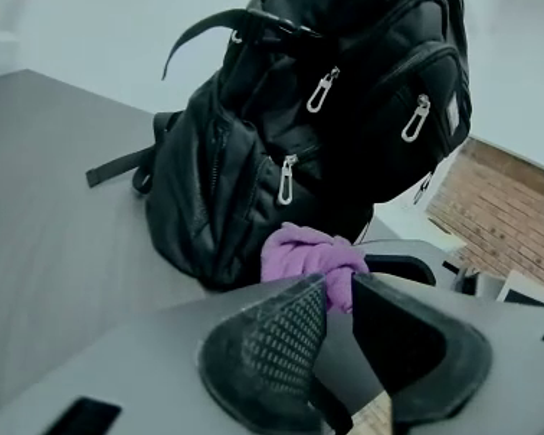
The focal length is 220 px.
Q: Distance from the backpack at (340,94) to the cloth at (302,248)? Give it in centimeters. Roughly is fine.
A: About 14 centimeters
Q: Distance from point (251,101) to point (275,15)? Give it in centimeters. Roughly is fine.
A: About 8 centimeters
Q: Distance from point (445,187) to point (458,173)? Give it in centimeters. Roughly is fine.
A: About 15 centimeters
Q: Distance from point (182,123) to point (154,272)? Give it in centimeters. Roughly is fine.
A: About 17 centimeters
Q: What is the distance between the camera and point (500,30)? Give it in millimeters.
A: About 640 millimeters
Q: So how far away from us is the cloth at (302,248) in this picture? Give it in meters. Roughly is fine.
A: About 0.19 meters
